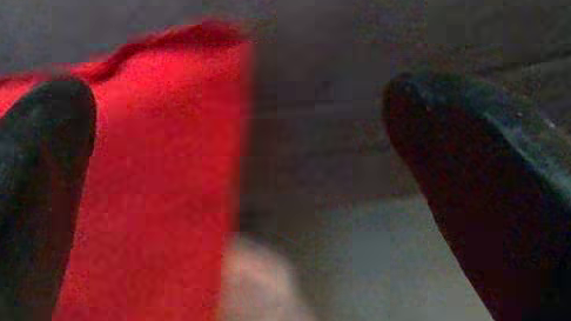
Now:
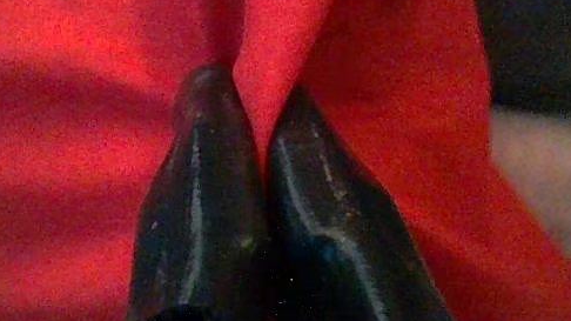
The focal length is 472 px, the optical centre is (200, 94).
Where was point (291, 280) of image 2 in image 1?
on the gripper
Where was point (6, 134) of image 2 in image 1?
out of view
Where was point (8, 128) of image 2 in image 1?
out of view
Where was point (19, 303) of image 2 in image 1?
out of view
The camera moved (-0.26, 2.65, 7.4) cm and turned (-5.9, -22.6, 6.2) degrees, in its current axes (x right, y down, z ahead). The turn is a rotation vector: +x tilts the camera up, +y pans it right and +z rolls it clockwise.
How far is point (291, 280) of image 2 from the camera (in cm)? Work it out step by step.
Match in image 1: it moves with the camera, so can't triangulate
Estimated depth ≈ 6.1 cm
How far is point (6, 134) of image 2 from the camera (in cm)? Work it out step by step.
Match in image 1: out of view, so can't triangulate
Estimated depth ≈ 11.9 cm
